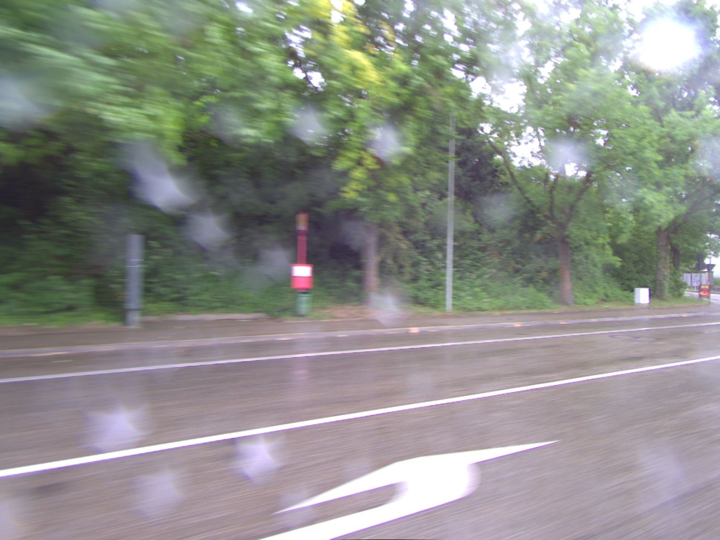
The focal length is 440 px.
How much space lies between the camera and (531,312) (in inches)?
671

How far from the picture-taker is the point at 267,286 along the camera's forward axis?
54.9ft

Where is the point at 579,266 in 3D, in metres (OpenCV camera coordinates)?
(12.36, -0.19, 24.20)

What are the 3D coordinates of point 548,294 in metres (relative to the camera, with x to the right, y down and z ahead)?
(9.65, 1.17, 22.03)

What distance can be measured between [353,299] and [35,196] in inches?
476

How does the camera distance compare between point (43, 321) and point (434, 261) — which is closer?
point (43, 321)

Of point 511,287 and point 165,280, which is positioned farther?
point 511,287

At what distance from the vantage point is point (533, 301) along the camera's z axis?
65.8ft

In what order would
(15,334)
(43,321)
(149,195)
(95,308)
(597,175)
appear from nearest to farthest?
(15,334), (43,321), (95,308), (149,195), (597,175)

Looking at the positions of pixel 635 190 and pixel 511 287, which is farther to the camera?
pixel 511 287

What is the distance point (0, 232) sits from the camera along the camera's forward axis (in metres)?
15.5

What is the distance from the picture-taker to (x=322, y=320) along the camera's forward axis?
1374cm

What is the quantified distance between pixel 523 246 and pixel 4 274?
888 inches

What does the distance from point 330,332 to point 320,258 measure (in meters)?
7.74

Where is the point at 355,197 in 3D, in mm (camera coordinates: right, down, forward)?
(-127, -2244, 14394)

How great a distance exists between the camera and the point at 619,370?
265 inches

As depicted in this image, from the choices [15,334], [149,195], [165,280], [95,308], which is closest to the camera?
[15,334]

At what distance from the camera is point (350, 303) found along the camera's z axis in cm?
1583

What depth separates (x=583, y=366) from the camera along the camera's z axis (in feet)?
22.8

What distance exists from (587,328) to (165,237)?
13710 millimetres

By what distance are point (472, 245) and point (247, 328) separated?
14.4 m

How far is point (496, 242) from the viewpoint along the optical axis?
2567 cm

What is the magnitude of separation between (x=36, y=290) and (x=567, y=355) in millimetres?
12754
